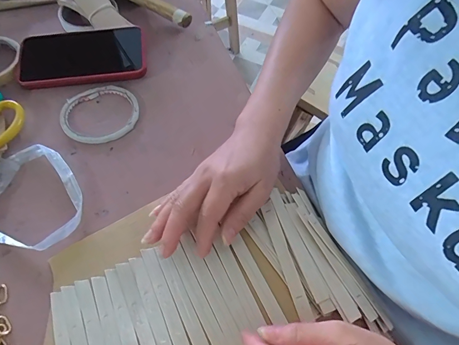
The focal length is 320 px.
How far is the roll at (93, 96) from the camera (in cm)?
40.4
